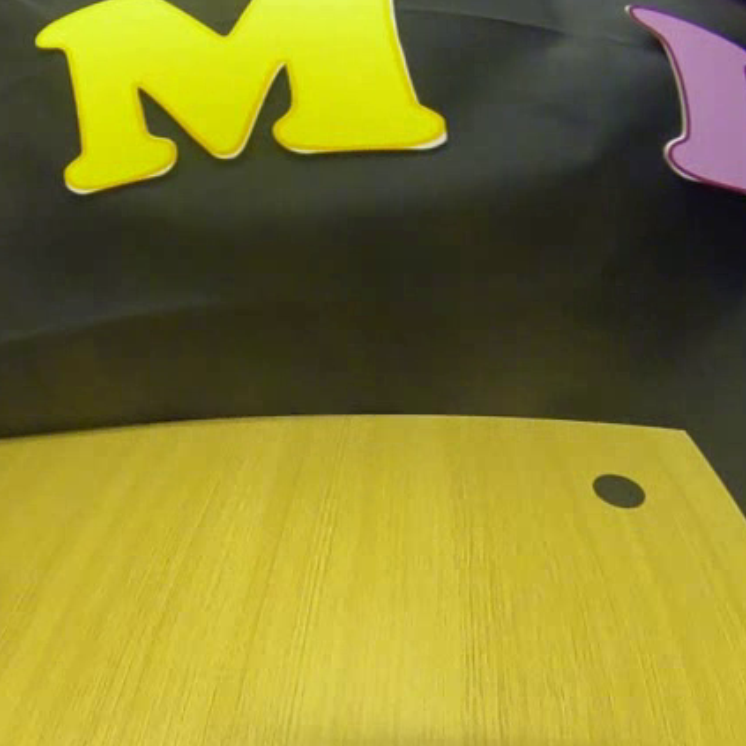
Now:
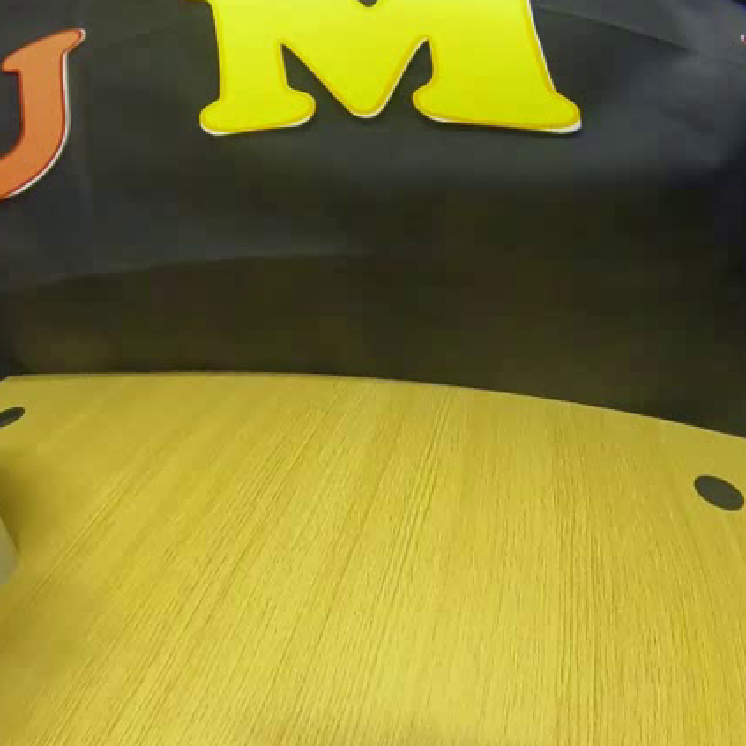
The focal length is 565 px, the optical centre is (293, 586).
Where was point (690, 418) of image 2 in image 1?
[586, 416]
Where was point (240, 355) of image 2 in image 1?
[137, 407]
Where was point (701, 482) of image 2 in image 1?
[599, 482]
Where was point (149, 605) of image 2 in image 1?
[83, 680]
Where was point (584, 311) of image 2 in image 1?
[466, 327]
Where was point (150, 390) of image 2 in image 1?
[56, 450]
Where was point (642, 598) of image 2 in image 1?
[545, 615]
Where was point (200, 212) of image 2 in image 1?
[76, 273]
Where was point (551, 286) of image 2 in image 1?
[429, 307]
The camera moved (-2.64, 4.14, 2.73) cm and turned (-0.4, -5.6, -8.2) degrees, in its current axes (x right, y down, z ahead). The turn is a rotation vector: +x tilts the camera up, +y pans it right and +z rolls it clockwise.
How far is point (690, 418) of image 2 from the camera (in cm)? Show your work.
Match in image 1: (586, 416)
Lens distortion: too large to triangulate
Depth by eye ~ 49.2 cm
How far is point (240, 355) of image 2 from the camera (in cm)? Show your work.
Match in image 1: (137, 407)
Lens distortion: too large to triangulate
Depth by eye ~ 61.7 cm
